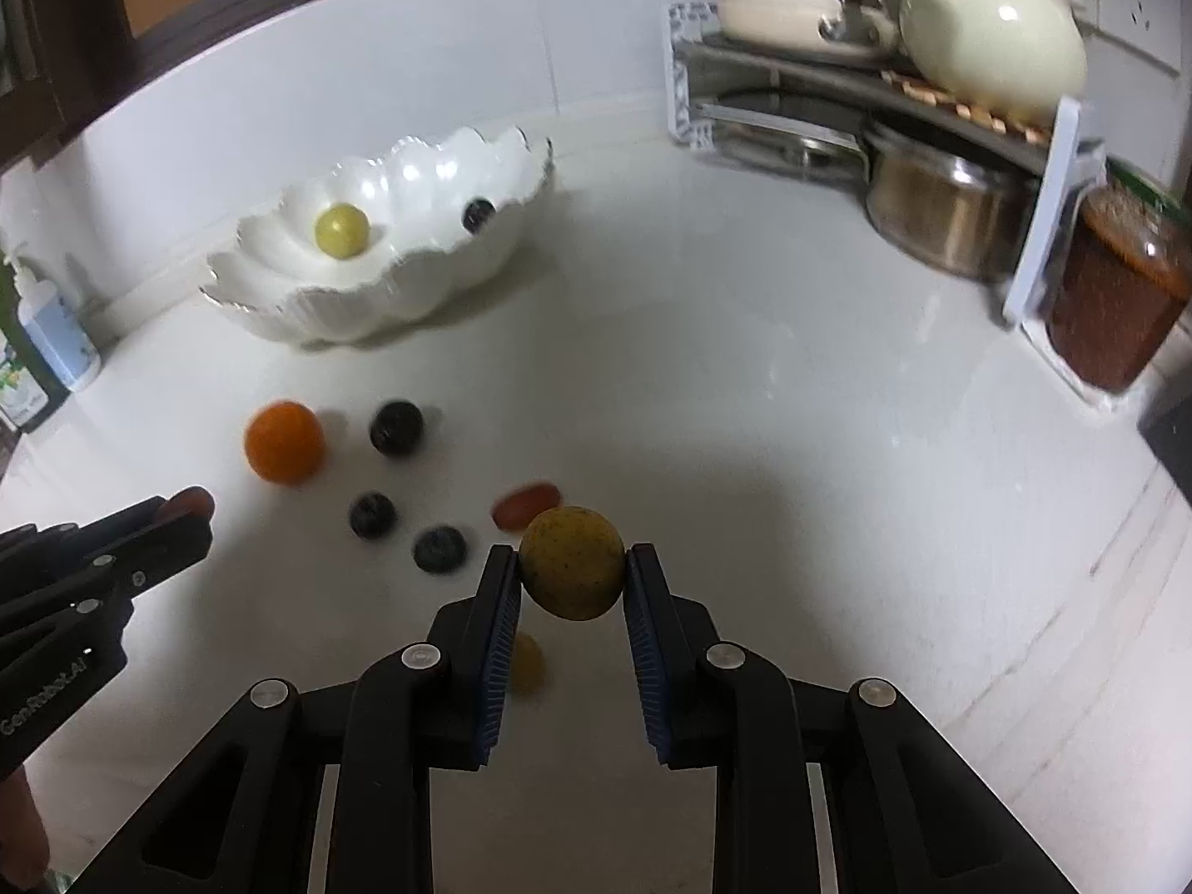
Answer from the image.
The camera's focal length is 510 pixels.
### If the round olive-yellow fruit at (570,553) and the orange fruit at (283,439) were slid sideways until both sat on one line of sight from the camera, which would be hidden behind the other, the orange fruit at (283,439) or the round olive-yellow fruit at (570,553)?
The orange fruit.

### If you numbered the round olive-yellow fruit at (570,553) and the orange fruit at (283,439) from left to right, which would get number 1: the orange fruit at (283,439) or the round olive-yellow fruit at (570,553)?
The orange fruit.

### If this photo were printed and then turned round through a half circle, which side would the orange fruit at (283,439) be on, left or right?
Right.

